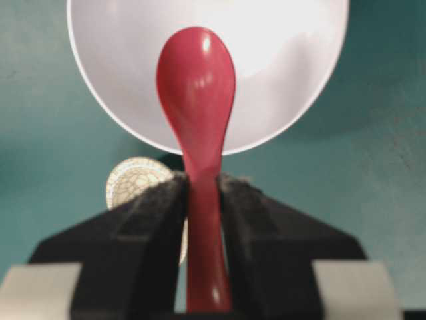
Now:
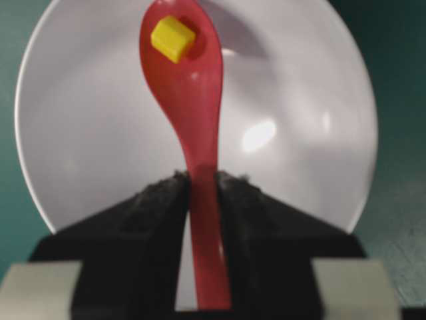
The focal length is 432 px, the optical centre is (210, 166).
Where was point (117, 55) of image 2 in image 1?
out of view
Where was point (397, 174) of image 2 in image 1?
[369, 66]
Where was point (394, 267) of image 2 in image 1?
[364, 147]
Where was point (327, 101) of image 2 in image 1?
out of view
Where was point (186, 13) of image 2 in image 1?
out of view
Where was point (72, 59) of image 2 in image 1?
out of view
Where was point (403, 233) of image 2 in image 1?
[372, 117]
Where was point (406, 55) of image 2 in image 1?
out of view
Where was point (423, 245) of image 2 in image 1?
[387, 127]
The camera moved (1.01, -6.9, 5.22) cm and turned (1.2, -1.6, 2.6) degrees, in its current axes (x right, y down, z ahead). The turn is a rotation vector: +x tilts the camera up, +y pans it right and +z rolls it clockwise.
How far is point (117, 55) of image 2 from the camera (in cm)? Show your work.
Match in image 1: out of view, so can't triangulate
Estimated depth: about 22.8 cm
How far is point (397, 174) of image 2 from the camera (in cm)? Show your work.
Match in image 1: (369, 66)
Lens distortion: small
Corrected for the turn = (369, 66) rotated by (-1.2, 1.6, -2.6) degrees = (377, 67)
Disparity in y = 67 - 174 = -107 px
Pixels from centre = 67 - 166 = -99 px
Depth = (focal length * move down - pixels from centre * move ahead) / disparity = (432 * (-6.9) - (-99) * 5.22) / (-107) = (-2980.8 - (-516.78)) / (-107) = -2464.02 / (-107) = 23.0 cm
